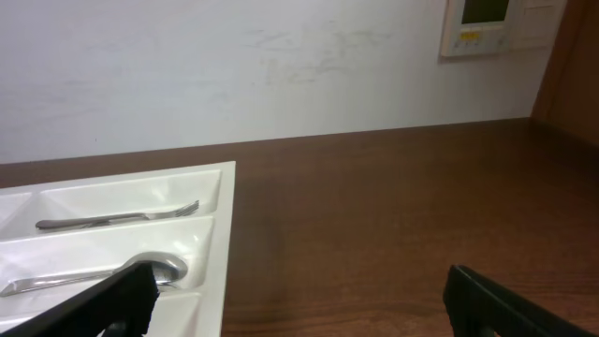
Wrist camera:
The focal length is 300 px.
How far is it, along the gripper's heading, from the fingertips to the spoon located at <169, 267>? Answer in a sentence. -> The approach-axis offset between the TCP and the spoon located at <169, 267> is 17.5 centimeters.
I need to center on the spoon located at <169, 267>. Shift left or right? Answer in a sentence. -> Horizontally, the spoon located at <169, 267> is offset from the gripper to the left.
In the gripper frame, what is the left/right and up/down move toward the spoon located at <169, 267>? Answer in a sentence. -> The gripper should go 13.6 centimeters to the left and 15.9 centimeters down.
